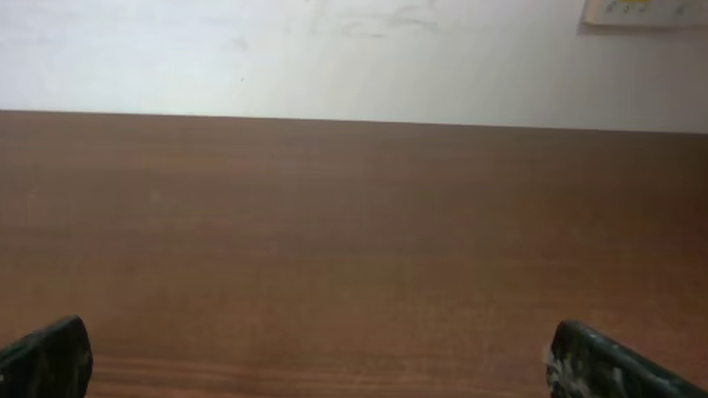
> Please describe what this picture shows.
The picture shows a plain brown surface against a pale wall, with part of a light-coloured fixture at the upper right and two dark gripper tips at the lower corners.
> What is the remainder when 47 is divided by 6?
The remainder is 5.
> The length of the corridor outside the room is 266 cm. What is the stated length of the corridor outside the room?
266 cm.
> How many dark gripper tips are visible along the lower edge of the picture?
Two dark gripper tips are visible.
> Pixel (178, 183) is how far from the camera? [inches]
18.4 inches
